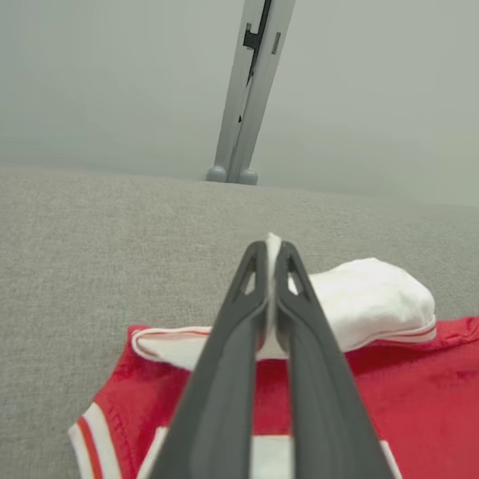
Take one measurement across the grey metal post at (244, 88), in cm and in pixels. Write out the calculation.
Physical size ≈ 7.9 cm
Edges: (228, 85), (270, 94)
Apparent size = sqrt((270 - 228)^2 + (94 - 85)^2) = 43 px
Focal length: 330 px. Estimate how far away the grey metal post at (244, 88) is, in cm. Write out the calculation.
Distance = focal length * physical size / apparent size = 330 * 7.9 / 43 = 60.6 cm
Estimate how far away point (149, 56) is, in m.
0.53
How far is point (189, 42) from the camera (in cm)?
53.4
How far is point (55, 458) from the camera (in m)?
0.14
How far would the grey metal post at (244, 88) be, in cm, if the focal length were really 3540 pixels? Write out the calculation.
Distance = focal length * physical size / apparent size = 3540 * 7.9 / 43 = 650.4 cm
